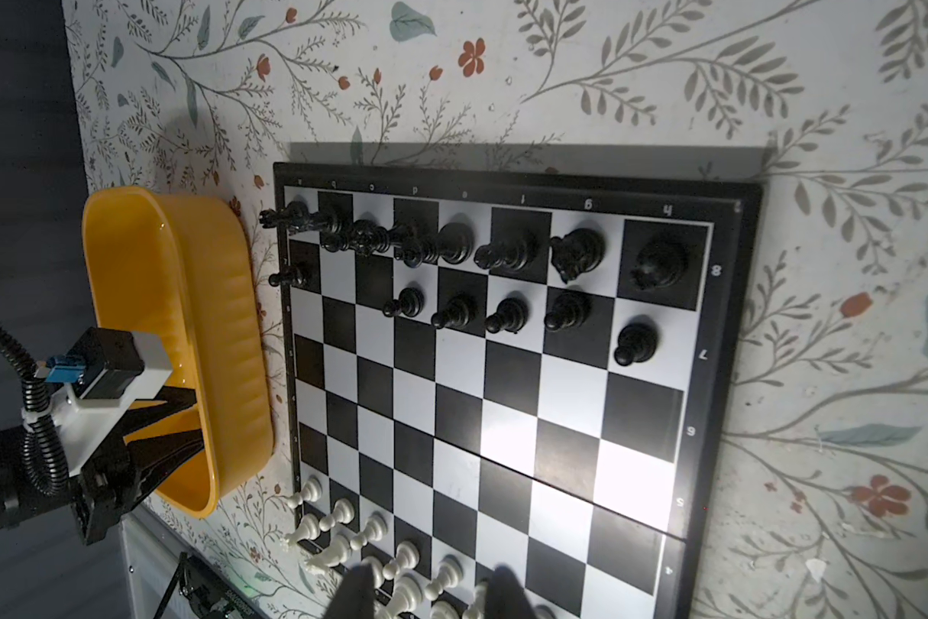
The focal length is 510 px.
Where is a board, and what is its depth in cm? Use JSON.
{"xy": [525, 455], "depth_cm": 26.5}
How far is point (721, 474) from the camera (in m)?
0.22
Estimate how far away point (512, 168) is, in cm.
25.7
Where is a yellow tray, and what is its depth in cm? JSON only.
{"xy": [199, 273], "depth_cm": 36.3}
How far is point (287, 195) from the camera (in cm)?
34.2
